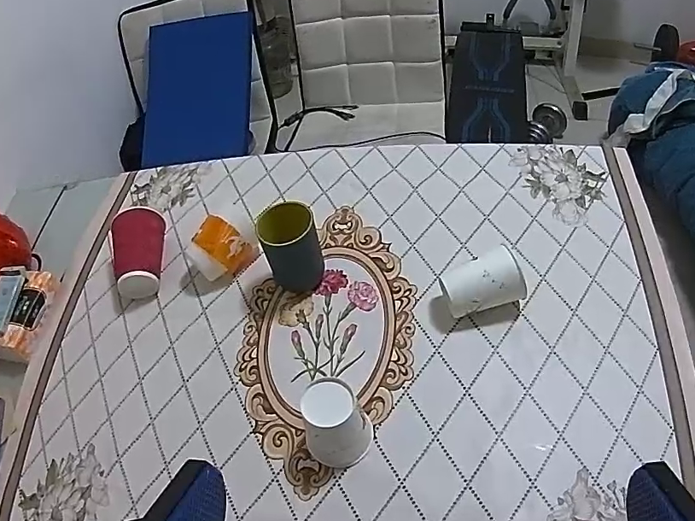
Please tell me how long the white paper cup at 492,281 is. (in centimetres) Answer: It's 9.0 cm long.
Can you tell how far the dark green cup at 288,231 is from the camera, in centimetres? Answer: 60.7 cm or so.
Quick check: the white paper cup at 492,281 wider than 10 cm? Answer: no
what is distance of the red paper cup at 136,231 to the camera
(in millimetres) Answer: 638 mm, roughly.
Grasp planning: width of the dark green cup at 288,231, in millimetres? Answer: Probably around 63 mm.
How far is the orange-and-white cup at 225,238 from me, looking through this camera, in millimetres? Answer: Close to 627 mm.
